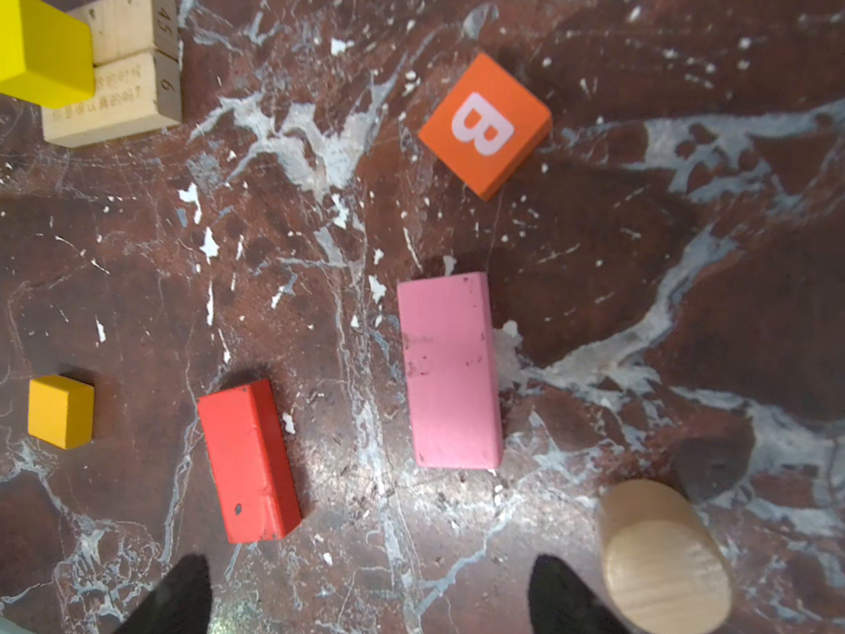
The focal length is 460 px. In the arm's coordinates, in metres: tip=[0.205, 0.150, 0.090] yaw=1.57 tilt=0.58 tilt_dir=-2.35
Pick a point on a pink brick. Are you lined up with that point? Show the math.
Pink brick: at (446, 325)
Spot straight below the gripper: (443, 461)
Error right in the image ≈ 0.001 m
Error up in the image ≈ 0.043 m
Image right, in the arm's axes = (cos(yaw), sin(yaw)) = (cos(1.57), sin(1.57)) = (0.001, 1.000)
Image up, in the arm's axes = (-sin(yaw), cos(yaw)) = (-1.000, 0.001)
Move = error right × image right + error up × image up = 0.001 × (0.001, 1.000) + 0.043 × (-1.000, 0.001) = (-0.043, 0.001) m
Goal = tip + move = (0.205, 0.150) + (-0.043, 0.001) = (0.162, 0.151) m
Length of the move = √((-0.043)² + 0.001²) = 0.043 m
Lined up (within 0.02 m)? 0.043 ≥ 0.02, so no
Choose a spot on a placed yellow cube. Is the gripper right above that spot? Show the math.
Placed yellow cube: at (58, 395)
Spot straight below the gripper: (443, 461)
Error right in the image ≈ -0.199 m
Error up in the image ≈ 0.002 m
Image right, in the arm's axes = (cos(yaw), sin(yaw)) = (cos(1.57), sin(1.57)) = (0.001, 1.000)
Image up, in the arm's axes = (-sin(yaw), cos(yaw)) = (-1.000, 0.001)
Move = error right × image right + error up × image up = -0.199 × (0.001, 1.000) + 0.002 × (-1.000, 0.001) = (-0.002, -0.199) m
Goal = tip + move = (0.205, 0.150) + (-0.002, -0.199) = (0.203, -0.049) m
Length of the move = √((-0.002)² + (-0.199)²) = 0.199 m
Lined up (within 0.02 m)? 0.199 ≥ 0.02, so no
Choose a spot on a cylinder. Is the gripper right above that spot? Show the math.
Cylinder: at (667, 576)
Spot straight below the gripper: (443, 461)
Error right in the image ≈ 0.063 m
Error up in the image ≈ -0.015 m
Image right, in the arm's axes = (cos(yaw), sin(yaw)) = (cos(1.57), sin(1.57)) = (0.001, 1.000)
Image up, in the arm's axes = (-sin(yaw), cos(yaw)) = (-1.000, 0.001)
Move = error right × image right + error up × image up = 0.063 × (0.001, 1.000) + (-0.015) × (-1.000, 0.001) = (0.015, 0.063) m
Goal = tip + move = (0.205, 0.150) + (0.015, 0.063) = (0.220, 0.213) m
Length of the move = √(0.015² + 0.063²) = 0.065 m
Lined up (within 0.02 m)? 0.065 ≥ 0.02, so no
